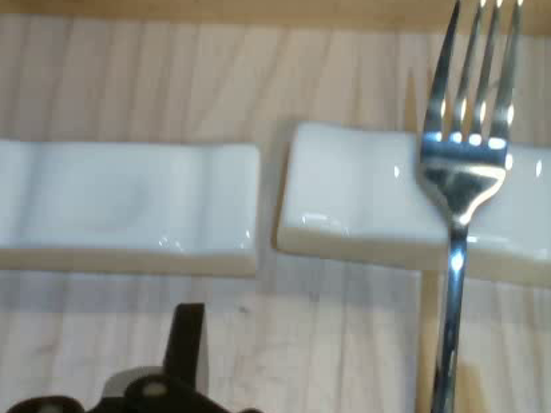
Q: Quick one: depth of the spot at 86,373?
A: About 269mm
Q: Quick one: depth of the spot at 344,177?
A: About 269mm
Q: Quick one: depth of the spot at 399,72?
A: About 303mm
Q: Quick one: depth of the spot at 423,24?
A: About 302mm
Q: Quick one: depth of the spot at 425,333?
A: About 269mm
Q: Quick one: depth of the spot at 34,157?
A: About 278mm
